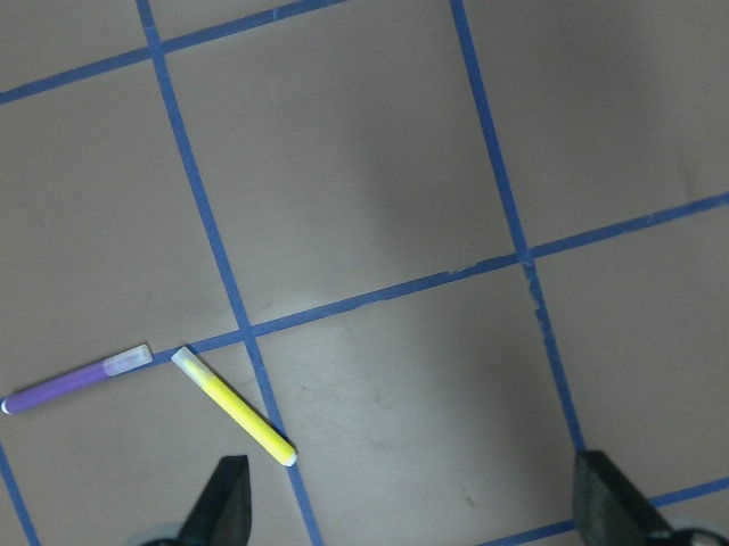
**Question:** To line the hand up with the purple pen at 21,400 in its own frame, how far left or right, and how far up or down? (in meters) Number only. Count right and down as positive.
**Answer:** (-0.305, 0.080)

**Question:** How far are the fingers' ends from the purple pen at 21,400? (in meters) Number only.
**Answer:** 0.416

